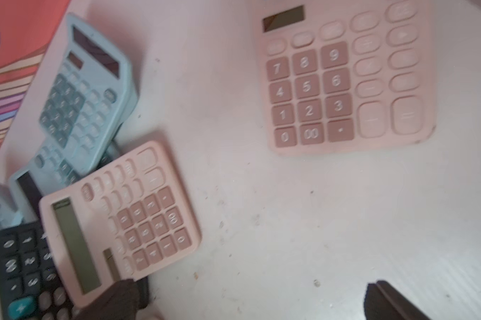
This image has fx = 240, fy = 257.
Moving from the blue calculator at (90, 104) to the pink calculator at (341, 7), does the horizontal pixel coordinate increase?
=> yes
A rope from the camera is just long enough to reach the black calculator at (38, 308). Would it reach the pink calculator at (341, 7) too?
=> yes
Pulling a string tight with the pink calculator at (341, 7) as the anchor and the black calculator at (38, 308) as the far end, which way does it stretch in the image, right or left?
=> left
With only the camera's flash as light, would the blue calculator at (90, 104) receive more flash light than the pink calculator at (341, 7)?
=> no
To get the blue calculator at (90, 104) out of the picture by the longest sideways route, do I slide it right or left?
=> right
